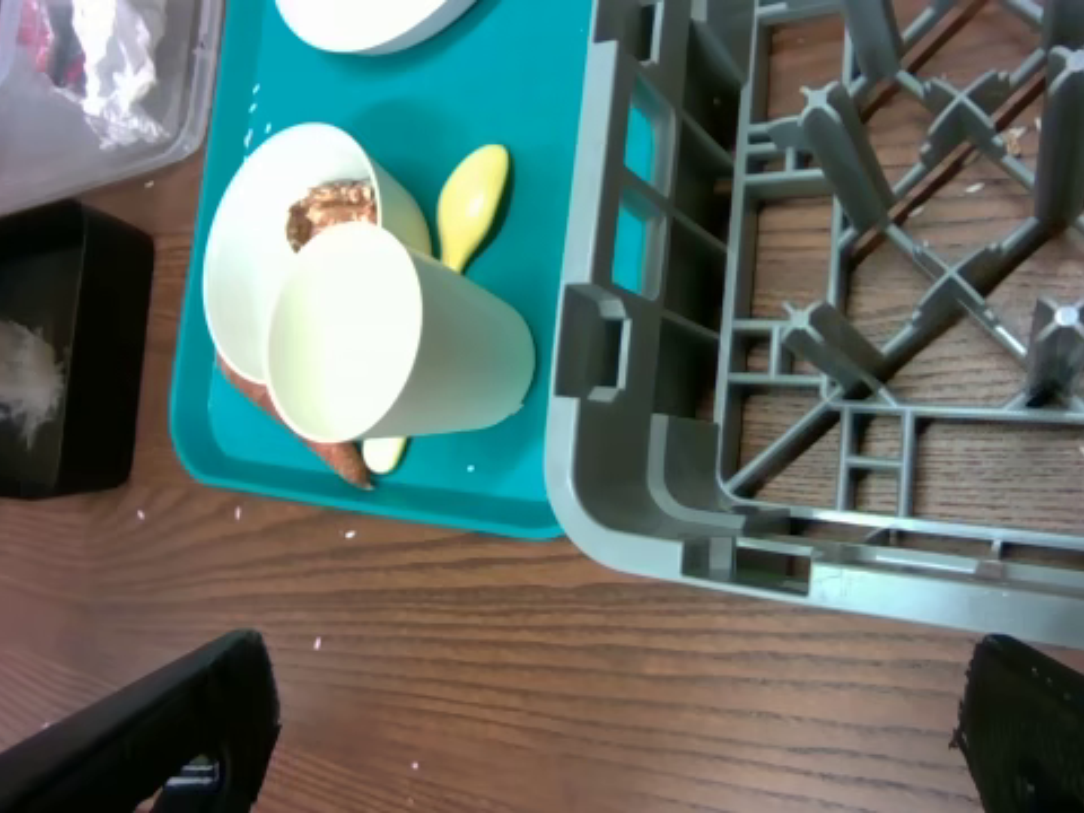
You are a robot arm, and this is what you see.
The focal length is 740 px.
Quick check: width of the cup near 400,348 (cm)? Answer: 6.5
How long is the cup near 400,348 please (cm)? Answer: 9.9
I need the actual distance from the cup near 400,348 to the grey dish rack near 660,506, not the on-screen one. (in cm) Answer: 10.0
